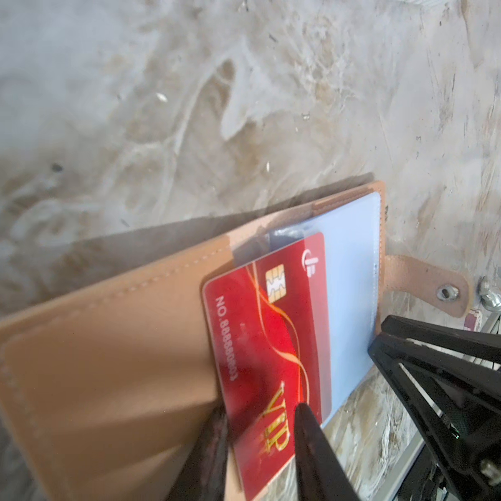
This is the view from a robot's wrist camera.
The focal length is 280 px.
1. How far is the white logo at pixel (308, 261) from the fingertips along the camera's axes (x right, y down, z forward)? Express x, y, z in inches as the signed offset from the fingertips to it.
(0.7, -2.0, 0.4)
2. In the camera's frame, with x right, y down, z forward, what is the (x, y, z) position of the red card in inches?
(0.0, 0.5, 3.7)
